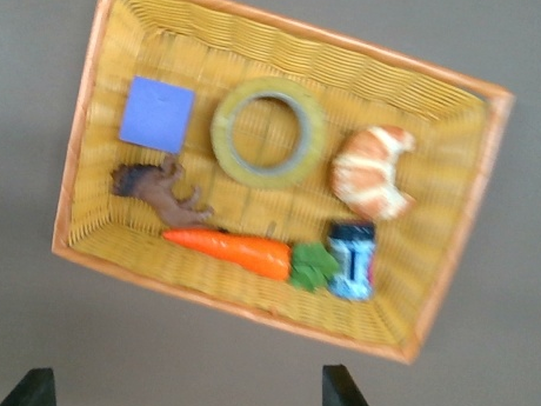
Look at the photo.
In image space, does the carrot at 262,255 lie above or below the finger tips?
Above
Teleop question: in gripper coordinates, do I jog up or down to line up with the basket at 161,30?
Up
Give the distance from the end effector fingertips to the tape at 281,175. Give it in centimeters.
About 32.6 cm
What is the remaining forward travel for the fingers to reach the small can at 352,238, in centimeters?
About 30.6 cm
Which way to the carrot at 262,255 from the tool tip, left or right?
Right
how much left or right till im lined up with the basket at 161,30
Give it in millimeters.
46 mm to the left
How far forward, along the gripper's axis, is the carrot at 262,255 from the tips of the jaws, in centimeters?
About 32.0 cm
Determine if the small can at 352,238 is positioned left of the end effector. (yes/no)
No
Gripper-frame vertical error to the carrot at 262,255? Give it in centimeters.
2.9 cm down
